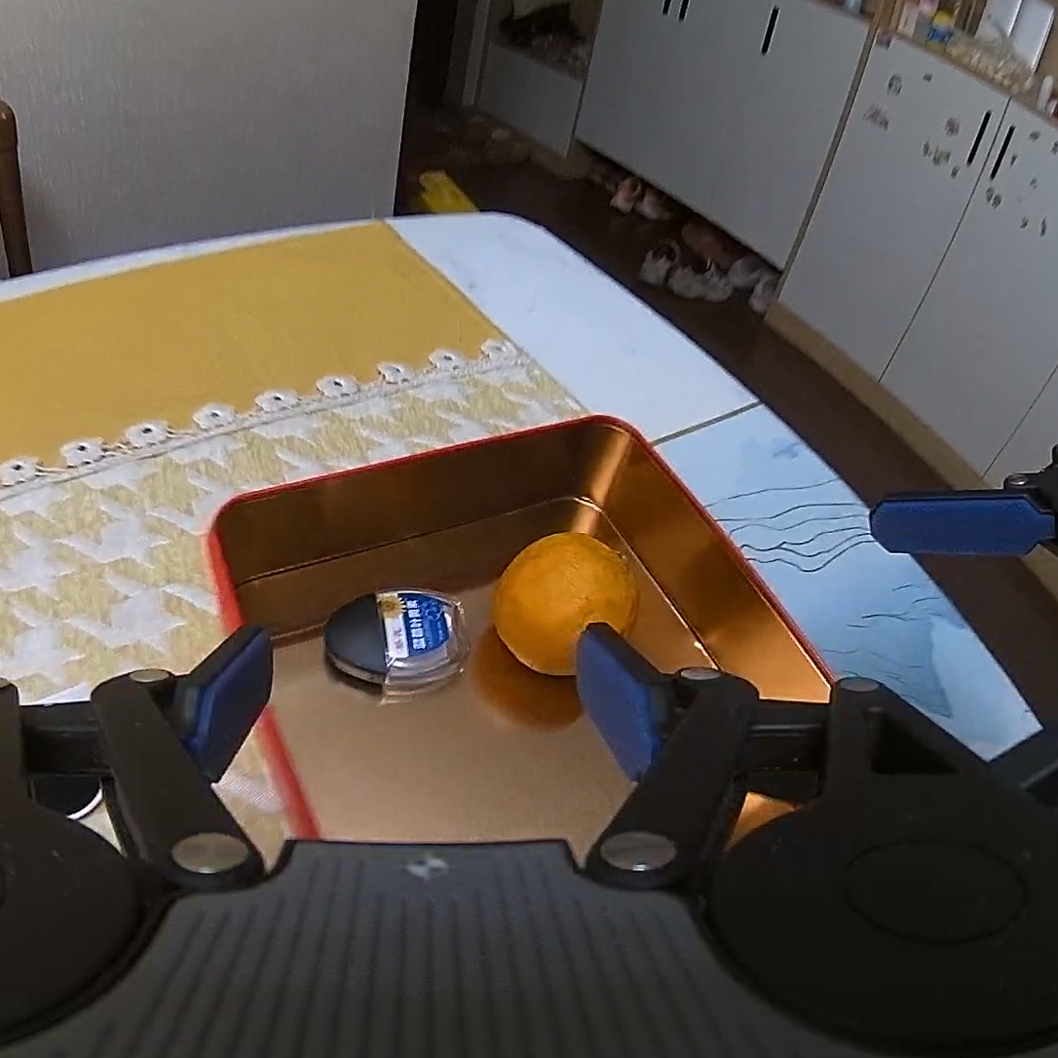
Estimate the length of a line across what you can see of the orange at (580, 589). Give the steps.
True size ≈ 5.6 cm
Edges: (503, 643), (628, 556)
Size in pixels = sqrt((628 - 503)^2 + (643 - 556)^2) = 152 px
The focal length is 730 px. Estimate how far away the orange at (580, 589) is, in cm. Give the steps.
Depth = focal length * true size / size in pixels = 730 * 5.6 / 152 = 26.9 cm
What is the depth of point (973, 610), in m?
1.304
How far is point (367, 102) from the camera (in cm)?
118.6
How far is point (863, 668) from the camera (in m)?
0.305
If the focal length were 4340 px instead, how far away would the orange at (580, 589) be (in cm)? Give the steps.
Depth = focal length * true size / size in pixels = 4340 * 5.6 / 152 = 159.9 cm
